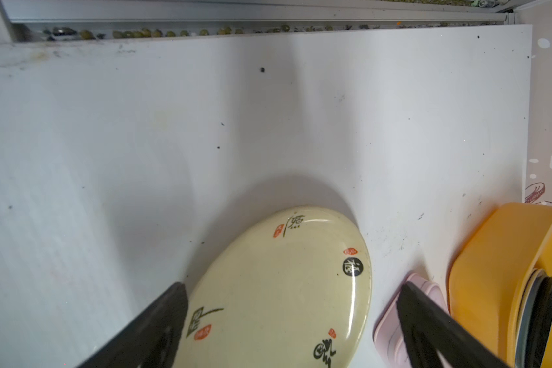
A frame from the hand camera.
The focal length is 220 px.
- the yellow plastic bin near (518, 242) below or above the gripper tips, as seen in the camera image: Above.
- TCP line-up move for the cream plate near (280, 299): Left: 0.3 inches and down: 2.5 inches.
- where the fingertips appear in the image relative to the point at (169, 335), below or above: Above.
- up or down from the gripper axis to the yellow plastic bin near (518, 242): Down.
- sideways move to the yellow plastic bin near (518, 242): Right: 11.2 inches.
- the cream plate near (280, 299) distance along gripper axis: 1.6 inches.
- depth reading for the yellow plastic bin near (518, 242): 10.8 inches.
